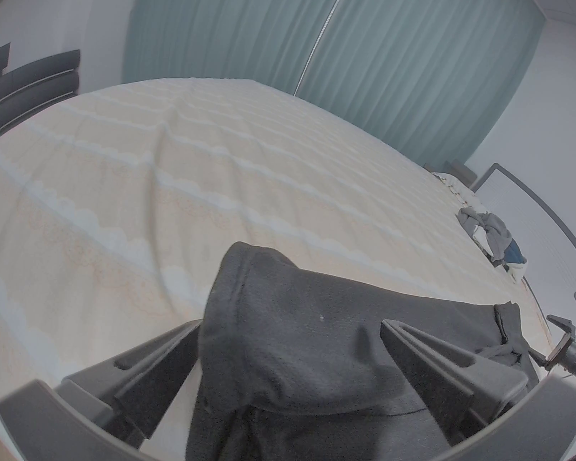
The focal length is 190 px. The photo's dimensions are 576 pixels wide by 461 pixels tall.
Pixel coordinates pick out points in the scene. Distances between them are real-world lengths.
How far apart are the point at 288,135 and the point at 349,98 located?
1236 millimetres

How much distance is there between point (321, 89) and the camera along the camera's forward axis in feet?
3.76

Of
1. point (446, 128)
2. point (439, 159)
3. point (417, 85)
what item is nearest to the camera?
point (417, 85)

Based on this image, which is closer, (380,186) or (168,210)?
(168,210)

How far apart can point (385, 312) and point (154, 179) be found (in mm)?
215

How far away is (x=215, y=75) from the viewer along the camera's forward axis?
111.8 centimetres

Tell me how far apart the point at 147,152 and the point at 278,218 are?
151 mm

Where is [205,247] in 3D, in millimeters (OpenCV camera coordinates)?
(-55, 11, 118)

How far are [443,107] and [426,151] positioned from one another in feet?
1.35

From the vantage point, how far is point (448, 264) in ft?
0.78

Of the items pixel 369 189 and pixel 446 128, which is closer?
pixel 369 189

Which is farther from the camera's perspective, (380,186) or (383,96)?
(383,96)

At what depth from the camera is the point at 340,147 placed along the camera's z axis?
0.42 m

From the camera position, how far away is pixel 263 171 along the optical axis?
209mm

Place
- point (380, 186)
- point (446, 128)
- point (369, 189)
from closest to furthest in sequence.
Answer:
point (369, 189)
point (380, 186)
point (446, 128)

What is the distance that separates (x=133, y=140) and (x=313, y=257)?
0.23 metres

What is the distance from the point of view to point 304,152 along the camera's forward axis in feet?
0.98

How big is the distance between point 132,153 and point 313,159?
0.25 metres

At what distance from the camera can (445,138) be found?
1.22 meters

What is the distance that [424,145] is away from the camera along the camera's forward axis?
131.0cm

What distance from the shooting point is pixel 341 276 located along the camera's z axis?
0.470ft

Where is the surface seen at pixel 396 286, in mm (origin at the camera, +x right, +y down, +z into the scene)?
(104, 54, 158)

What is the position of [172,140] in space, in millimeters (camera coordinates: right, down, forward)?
(-135, -106, 185)
